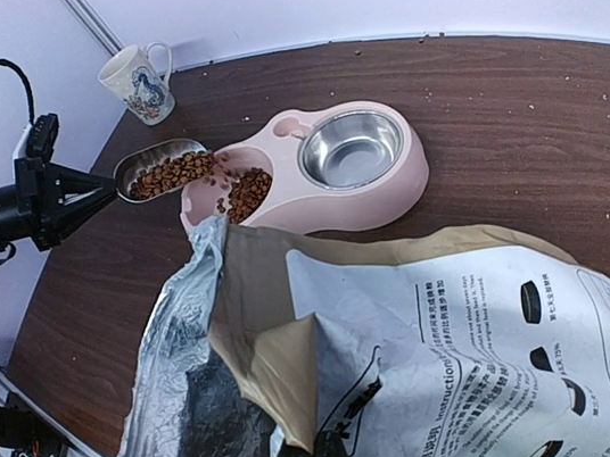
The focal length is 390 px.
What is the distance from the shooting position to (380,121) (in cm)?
42.5

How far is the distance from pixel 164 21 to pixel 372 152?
55.2cm

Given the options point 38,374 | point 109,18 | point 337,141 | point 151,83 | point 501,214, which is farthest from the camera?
point 109,18

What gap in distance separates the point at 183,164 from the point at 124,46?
1.876 ft

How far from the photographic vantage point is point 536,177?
1.204 feet

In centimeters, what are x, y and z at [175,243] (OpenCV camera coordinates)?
(-17.5, 2.0, 50.5)

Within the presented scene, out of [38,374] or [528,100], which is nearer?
[528,100]

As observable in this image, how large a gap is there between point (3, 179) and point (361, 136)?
0.642 meters

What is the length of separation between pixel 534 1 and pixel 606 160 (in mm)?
283

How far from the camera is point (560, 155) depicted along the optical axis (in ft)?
1.205

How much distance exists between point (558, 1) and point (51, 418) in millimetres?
979

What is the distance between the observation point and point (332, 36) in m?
0.622

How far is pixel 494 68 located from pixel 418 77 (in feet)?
0.365

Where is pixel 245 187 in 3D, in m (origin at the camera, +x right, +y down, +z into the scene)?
(-0.076, -0.053, 0.485)

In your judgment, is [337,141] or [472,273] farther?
[337,141]

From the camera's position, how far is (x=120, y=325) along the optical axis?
1.552 feet

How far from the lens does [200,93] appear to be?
0.676 metres

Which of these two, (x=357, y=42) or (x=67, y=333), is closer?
(x=67, y=333)

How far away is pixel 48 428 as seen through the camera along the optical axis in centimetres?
41.7

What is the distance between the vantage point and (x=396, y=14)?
0.553 meters

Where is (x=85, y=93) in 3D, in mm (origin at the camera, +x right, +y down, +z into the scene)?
(-481, -299, 722)

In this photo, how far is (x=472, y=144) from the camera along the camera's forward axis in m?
0.416

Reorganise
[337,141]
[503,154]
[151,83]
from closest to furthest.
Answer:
[503,154]
[337,141]
[151,83]
